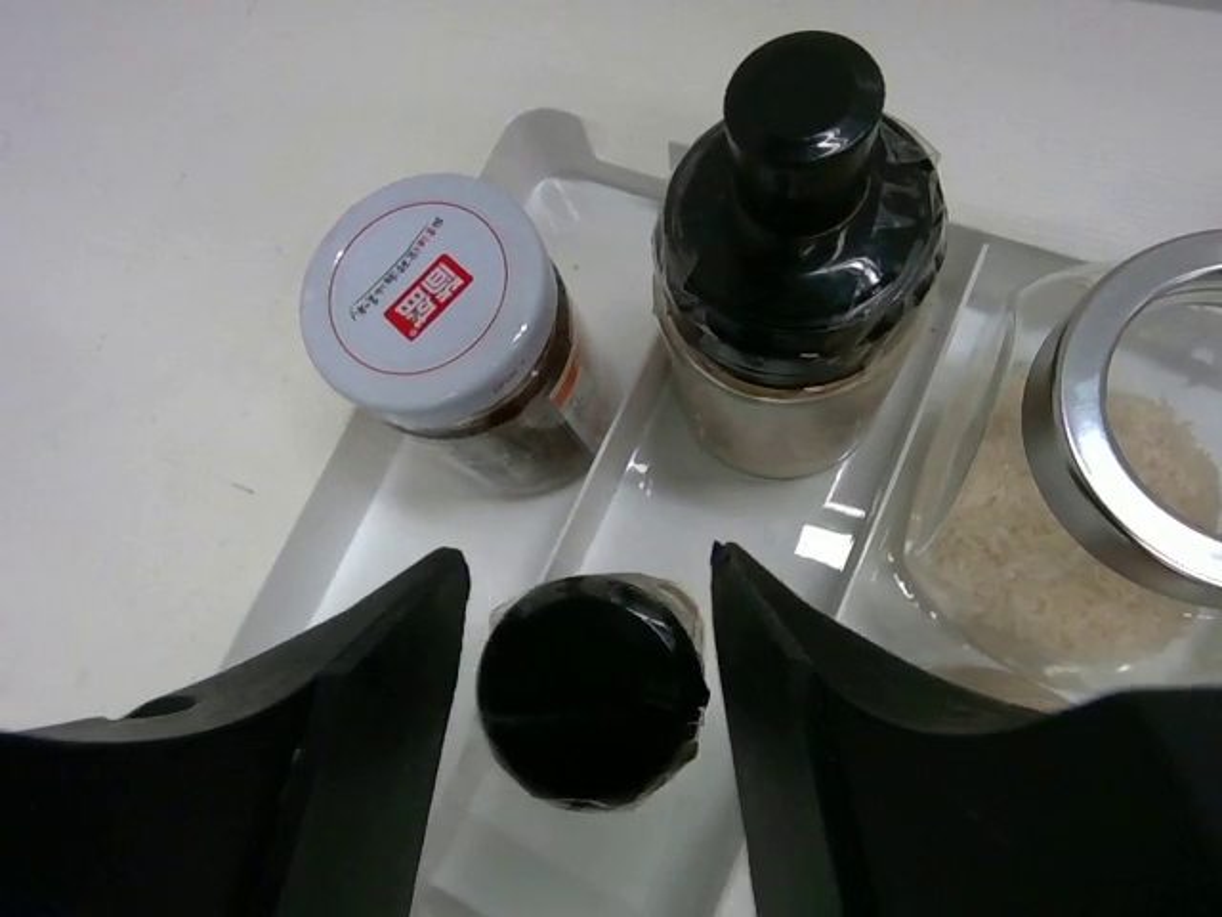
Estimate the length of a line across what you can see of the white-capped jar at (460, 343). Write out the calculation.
True size ≈ 5.7 cm
Edges: (407, 433), (532, 225)
Size in pixels = √((532 − 407)² + (433 − 225)²) = 243 px
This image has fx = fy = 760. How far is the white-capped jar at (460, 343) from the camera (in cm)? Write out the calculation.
Depth = focal length × true size / size in pixels = 760 × 5.7 / 243 = 17.8 cm
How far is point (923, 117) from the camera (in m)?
0.271
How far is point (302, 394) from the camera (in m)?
0.285
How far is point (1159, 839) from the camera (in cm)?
3.3
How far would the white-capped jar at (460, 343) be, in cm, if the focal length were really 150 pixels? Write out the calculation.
Depth = focal length × true size / size in pixels = 150 × 5.7 / 243 = 3.5 cm
